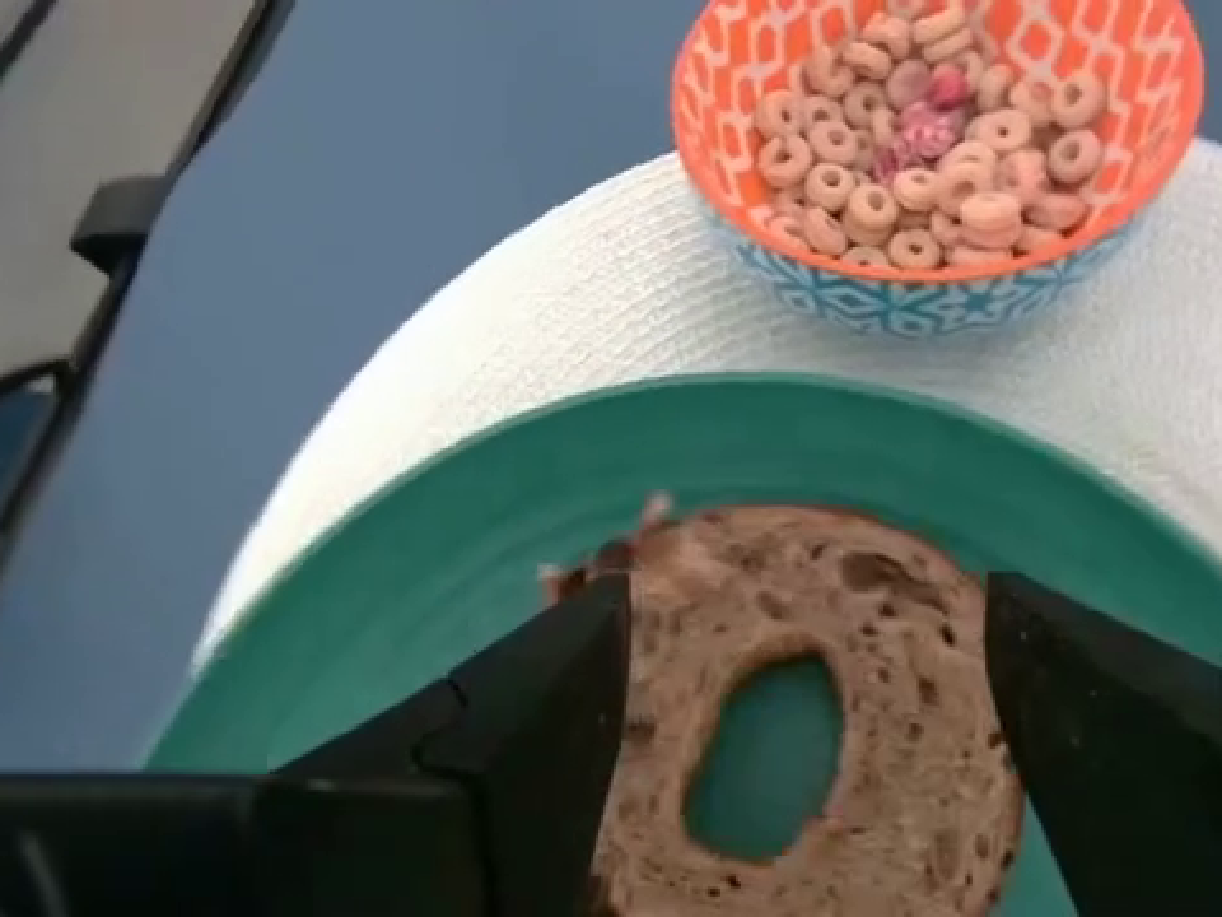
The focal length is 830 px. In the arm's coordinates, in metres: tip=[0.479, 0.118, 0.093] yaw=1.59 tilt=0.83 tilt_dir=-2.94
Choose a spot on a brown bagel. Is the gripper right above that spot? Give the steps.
Brown bagel: at (785, 701)
Where the gripper would land: (833, 686)
Offset right in the picture ≈ -0.011 m
Offset up in the picture ≈ 0.000 m
Picture right, in the arm's axes = (cos(yaw), sin(yaw)) = (cos(1.59), sin(1.59)) = (-0.019, 1.000)
Picture up, in the arm's axes = (-sin(yaw), cos(yaw)) = (-1.000, -0.019)
Move = offset right * picture right + offset up * picture up = -0.011 * (-0.019, 1.000) + 0.000 * (-1.000, -0.019) = (0.000, -0.011) m
Goal = tip + move = (0.479, 0.118) + (0.000, -0.011) = (0.479, 0.107) m
Distance to move = sqrt(0.000^2 + (-0.011)^2) = 0.011 m
Lined up (within 0.02 m)? 0.011 < 0.02, so yes
